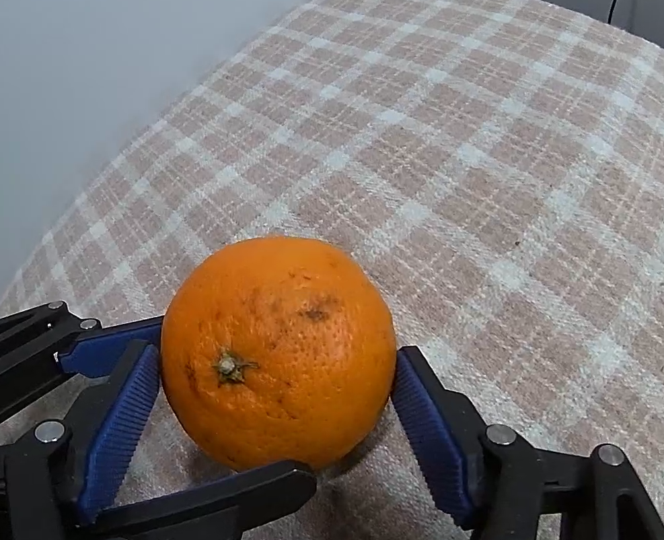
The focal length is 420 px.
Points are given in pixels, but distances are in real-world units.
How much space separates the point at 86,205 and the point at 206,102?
0.112 metres

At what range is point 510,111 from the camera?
0.176 meters

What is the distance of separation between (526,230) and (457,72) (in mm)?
104

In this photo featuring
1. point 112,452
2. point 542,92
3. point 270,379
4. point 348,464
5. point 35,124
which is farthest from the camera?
point 35,124

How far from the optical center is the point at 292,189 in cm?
19.4

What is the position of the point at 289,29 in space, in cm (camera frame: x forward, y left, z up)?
(27.5, 2.7, 18.1)

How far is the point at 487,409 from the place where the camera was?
4.84 inches

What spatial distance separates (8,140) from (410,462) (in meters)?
0.299

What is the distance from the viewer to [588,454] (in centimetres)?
10.4

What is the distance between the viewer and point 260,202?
196 millimetres

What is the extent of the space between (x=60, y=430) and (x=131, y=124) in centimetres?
26.4

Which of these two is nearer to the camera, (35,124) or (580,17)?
(580,17)

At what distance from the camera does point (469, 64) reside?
20.0 centimetres

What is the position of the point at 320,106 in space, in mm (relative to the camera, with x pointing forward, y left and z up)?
(220, 5, 91)

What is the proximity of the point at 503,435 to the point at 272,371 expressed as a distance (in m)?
0.056

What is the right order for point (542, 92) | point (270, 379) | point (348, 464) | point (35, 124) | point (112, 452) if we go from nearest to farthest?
point (112, 452), point (270, 379), point (348, 464), point (542, 92), point (35, 124)

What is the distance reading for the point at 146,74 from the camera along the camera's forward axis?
25.5 centimetres

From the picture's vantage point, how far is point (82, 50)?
8.36 inches

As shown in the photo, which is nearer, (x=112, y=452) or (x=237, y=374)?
(x=112, y=452)

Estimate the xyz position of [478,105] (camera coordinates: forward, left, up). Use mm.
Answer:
(185, -75, 79)

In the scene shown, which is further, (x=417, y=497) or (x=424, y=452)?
(x=417, y=497)

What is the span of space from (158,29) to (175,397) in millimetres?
259

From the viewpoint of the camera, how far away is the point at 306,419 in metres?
0.097
